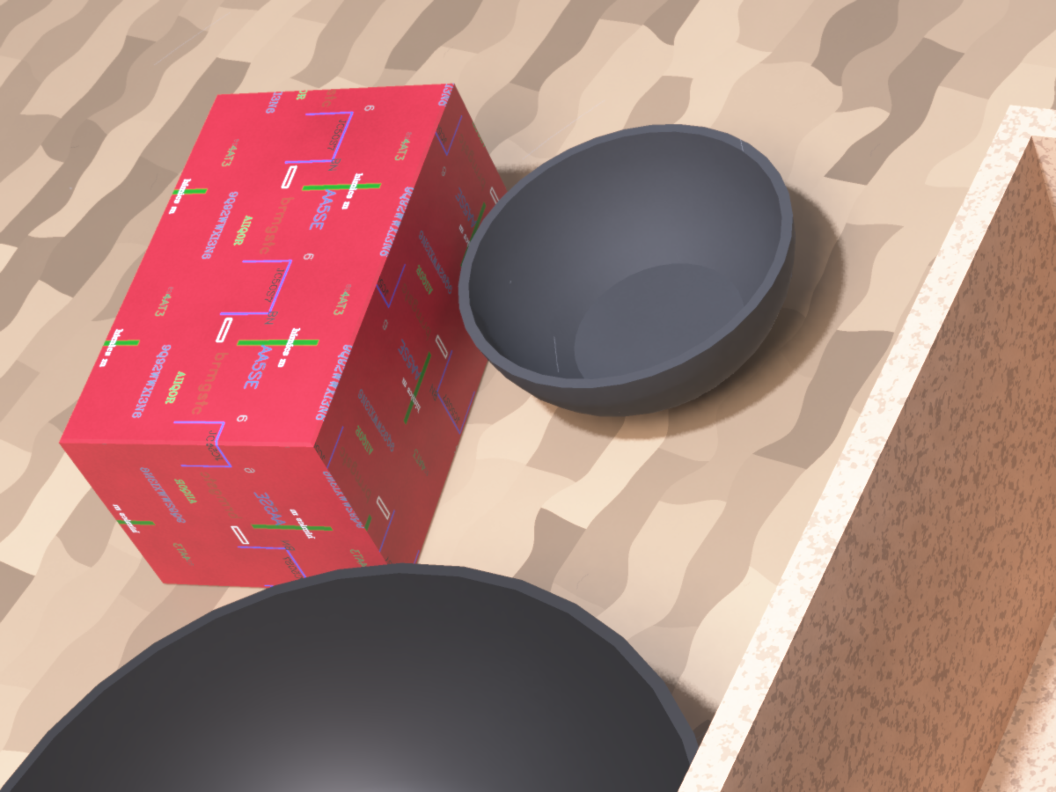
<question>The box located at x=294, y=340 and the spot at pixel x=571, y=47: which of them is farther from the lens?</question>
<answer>the spot at pixel x=571, y=47</answer>
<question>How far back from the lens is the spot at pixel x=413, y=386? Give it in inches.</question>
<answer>28.4 inches</answer>
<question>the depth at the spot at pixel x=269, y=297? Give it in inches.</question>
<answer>28.0 inches</answer>
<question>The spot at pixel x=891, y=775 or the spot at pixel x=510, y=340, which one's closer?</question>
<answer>the spot at pixel x=891, y=775</answer>
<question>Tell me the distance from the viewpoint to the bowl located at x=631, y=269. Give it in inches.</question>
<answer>30.0 inches</answer>
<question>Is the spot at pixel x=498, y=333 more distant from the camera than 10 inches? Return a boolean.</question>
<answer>true</answer>
